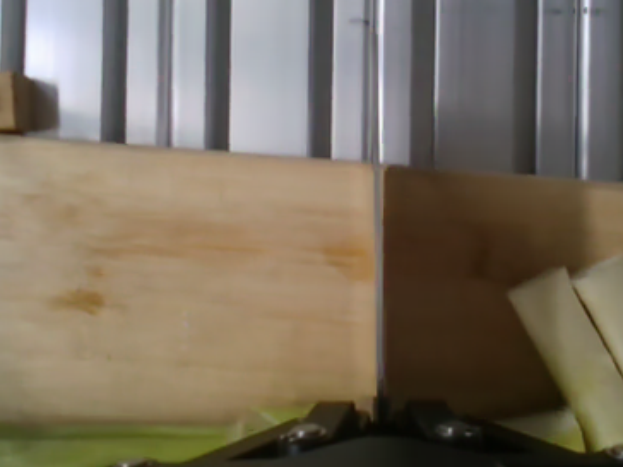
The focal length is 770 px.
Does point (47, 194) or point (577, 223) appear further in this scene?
point (47, 194)

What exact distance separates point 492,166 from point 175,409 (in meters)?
0.146

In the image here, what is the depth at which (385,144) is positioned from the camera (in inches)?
11.50

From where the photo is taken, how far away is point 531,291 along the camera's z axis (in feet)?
0.860

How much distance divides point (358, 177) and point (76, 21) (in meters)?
0.127

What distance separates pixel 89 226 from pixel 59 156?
1.10 inches

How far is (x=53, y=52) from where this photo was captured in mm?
308

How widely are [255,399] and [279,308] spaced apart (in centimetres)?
3.3

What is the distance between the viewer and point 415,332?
27.5 centimetres

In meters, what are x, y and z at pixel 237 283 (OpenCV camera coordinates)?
(-0.026, 0.018, 0.283)

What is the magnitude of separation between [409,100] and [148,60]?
0.102m

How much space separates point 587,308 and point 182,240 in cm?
14.6

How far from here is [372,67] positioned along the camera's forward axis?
293mm

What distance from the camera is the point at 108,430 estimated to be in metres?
0.288

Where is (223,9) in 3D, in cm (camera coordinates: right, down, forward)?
(-3.4, -8.6, 30.0)

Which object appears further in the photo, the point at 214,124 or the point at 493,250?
the point at 214,124

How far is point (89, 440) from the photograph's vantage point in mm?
285

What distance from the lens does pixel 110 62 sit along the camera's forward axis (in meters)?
0.305

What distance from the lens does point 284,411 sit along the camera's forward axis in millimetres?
280

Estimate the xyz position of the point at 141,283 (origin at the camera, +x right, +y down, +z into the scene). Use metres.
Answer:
(-0.061, 0.018, 0.288)
